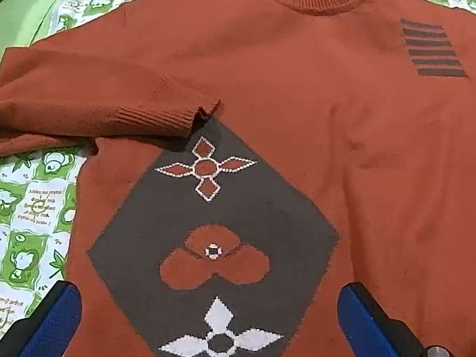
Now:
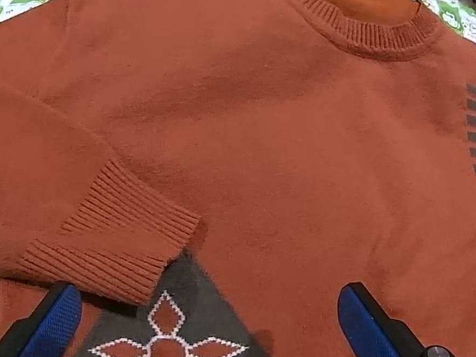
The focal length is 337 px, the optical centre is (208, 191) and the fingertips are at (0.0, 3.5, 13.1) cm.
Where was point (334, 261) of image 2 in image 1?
[310, 122]
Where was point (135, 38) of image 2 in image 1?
[170, 24]
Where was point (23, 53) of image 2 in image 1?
[100, 39]
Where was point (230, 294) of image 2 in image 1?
[242, 135]
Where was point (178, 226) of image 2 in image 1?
[206, 103]
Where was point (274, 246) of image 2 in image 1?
[267, 114]
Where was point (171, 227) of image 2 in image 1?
[202, 101]
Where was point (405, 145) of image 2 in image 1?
[352, 58]
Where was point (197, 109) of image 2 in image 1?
[211, 53]
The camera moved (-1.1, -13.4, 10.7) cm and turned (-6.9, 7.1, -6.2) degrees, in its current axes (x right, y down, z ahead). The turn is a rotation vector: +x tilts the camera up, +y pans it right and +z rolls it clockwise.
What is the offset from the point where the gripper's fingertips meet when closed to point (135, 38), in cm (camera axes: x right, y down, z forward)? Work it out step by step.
Match in image 1: (170, 24)
Lens distortion: too large to triangulate
Estimated depth ≈ 22.3 cm
Right of the camera ≈ -5.3 cm
Down from the camera ≈ -11.1 cm
Offset = (right, down, depth) - fingertips = (-5.3, -11.1, 22.3) - (0.0, 3.5, 13.1) = (-5.3, -14.6, 9.2) cm
Between the fingers? no
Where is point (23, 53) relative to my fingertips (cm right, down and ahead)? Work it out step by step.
Match in image 1: (100, 39)
Lens distortion: too large to triangulate
Estimated depth ≈ 21.2 cm
Right of the camera ≈ -14.0 cm
Down from the camera ≈ -10.5 cm
Offset = (right, down, depth) - fingertips = (-14.0, -10.5, 21.2) - (0.0, 3.5, 13.1) = (-14.0, -14.0, 8.1) cm
Between the fingers? no
